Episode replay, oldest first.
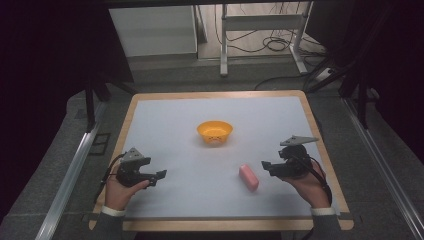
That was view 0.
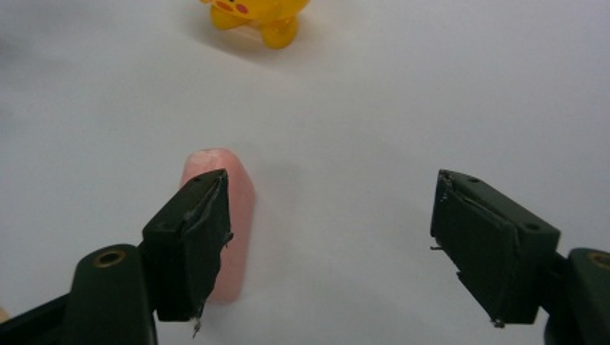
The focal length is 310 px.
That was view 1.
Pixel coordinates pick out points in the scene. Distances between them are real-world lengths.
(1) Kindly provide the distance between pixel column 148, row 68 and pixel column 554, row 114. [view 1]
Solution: approx 0.328m
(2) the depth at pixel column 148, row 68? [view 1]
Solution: I'd say 0.280m.
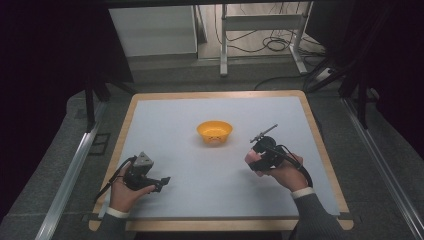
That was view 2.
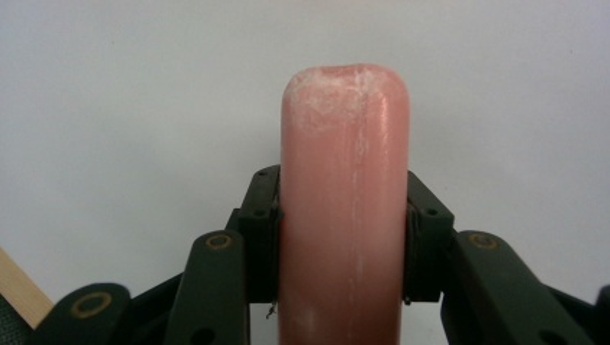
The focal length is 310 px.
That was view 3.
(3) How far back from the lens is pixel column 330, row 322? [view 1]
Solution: Roughly 0.175m from the viewpoint.
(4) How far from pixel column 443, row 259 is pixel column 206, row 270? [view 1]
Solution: Approximately 0.153m.
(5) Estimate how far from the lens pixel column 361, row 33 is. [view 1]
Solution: It's 0.274m away.
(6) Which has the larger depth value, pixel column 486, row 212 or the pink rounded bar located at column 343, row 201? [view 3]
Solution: Pixel column 486, row 212 is further away.
